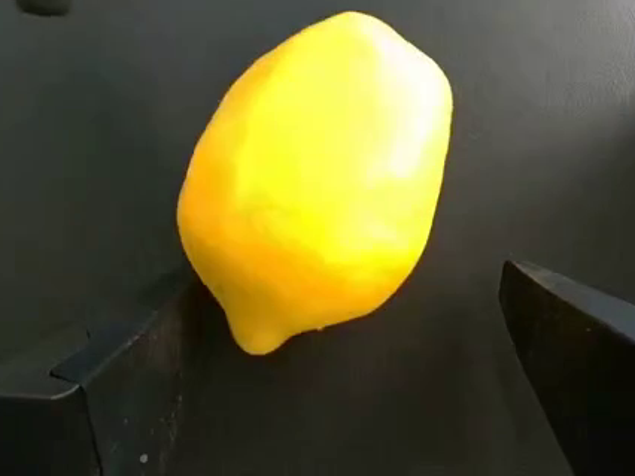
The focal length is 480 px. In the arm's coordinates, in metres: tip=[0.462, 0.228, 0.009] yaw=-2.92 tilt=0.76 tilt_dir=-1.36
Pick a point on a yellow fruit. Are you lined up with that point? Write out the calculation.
Yellow fruit: at (313, 184)
Where the gripper would land if it went straight down: (370, 291)
Gap right in the image ≈ -0.012 m
Gap up in the image ≈ 0.009 m
Image right, in the arm's axes = (cos(yaw), sin(yaw)) = (cos(-2.92), sin(-2.92)) = (-0.976, -0.220)
Image up, in the arm's axes = (-sin(yaw), cos(yaw)) = (0.220, -0.976)
Move = gap right * image right + gap up * image up = -0.012 * (-0.976, -0.220) + 0.009 * (0.220, -0.976) = (0.014, -0.006) m
Goal = tip + move = (0.462, 0.228) + (0.014, -0.006) = (0.476, 0.222) m
Length of the move = sqrt(0.014^2 + (-0.006)^2) = 0.015 m
Lined up (within 0.02 m)? 0.015 < 0.02, so yes
